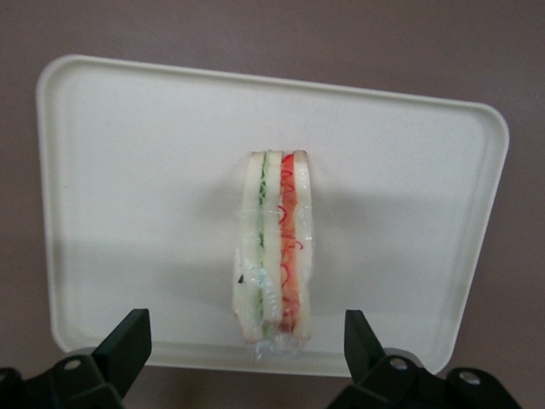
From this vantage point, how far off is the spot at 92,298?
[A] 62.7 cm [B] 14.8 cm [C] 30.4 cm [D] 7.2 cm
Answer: C
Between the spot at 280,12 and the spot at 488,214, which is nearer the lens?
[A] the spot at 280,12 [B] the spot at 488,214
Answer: A
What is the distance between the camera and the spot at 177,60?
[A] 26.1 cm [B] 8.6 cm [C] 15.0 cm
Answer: A
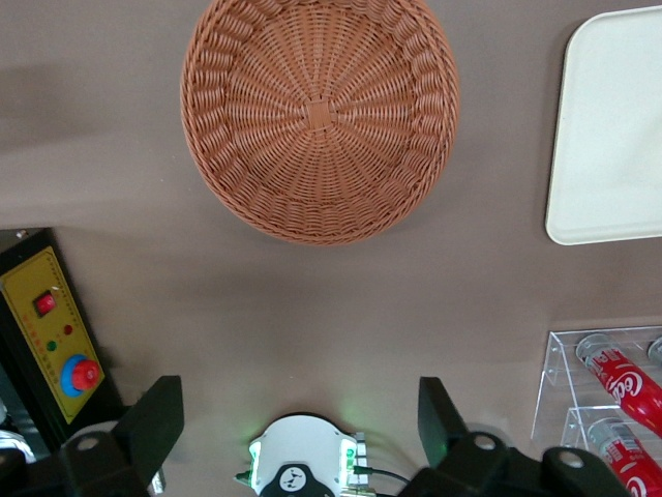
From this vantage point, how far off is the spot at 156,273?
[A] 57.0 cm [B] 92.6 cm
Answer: A
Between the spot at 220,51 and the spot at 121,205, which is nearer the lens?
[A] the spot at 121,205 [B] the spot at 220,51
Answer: B
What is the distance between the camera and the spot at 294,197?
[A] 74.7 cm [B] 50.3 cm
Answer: B
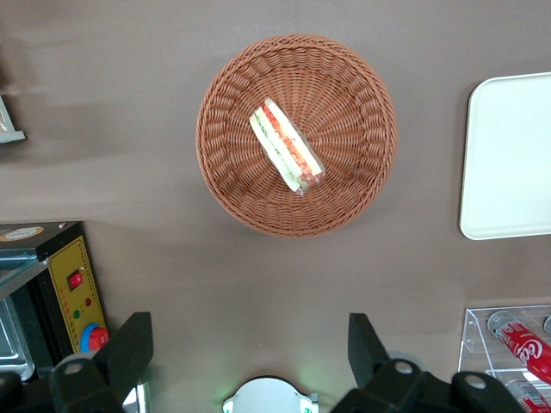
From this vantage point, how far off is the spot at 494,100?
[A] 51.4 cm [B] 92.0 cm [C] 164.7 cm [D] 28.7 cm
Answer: A
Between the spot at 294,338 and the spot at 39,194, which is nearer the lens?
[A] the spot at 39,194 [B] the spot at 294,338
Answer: A
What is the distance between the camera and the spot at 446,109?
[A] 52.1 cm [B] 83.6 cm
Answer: A
